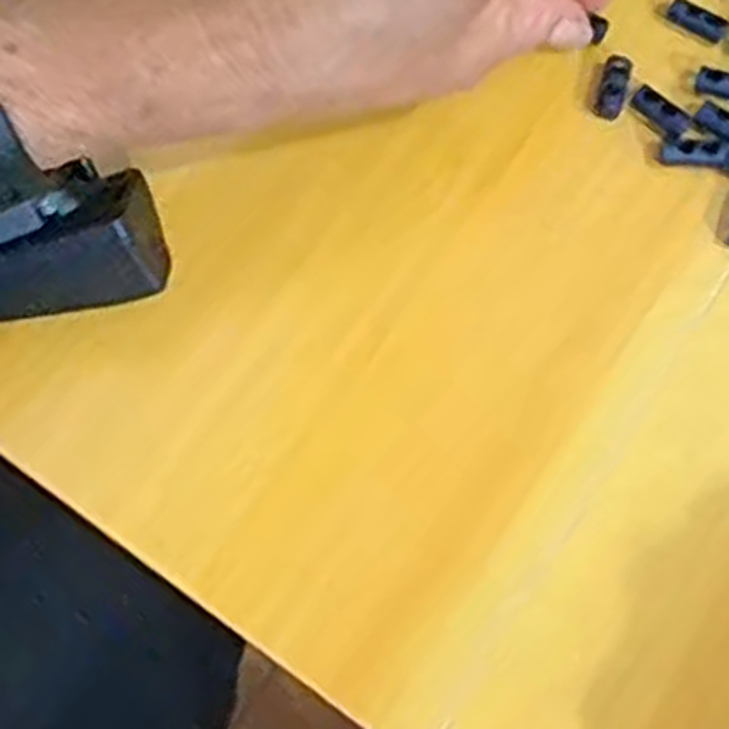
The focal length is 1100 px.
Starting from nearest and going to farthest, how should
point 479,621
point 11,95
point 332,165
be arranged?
point 11,95
point 479,621
point 332,165

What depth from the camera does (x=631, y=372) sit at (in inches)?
11.73

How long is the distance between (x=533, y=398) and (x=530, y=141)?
77 mm

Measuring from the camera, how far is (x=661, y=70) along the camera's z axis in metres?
0.313

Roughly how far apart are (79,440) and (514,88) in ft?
0.521

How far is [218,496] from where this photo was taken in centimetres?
30.6

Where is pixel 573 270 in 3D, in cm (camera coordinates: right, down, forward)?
(6.0, -2.7, 30.8)

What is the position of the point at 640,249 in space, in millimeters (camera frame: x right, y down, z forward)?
(79, -33, 307)

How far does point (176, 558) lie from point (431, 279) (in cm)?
10.1

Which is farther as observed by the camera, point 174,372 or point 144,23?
point 174,372

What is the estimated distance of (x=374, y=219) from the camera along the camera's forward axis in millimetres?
316

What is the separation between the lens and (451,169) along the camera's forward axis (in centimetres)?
31.8

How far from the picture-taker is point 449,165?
31.8cm

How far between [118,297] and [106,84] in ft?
0.249

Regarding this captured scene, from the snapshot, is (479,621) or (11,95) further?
(479,621)

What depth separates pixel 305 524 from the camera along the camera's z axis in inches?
11.86

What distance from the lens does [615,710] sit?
28.3cm

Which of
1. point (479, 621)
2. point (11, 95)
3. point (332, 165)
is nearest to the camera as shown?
point (11, 95)

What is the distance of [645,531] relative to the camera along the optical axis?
11.40 inches

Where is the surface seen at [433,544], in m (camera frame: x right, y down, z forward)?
(0.019, 0.046, 0.295)

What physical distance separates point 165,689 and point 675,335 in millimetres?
210

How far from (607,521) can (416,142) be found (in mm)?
120
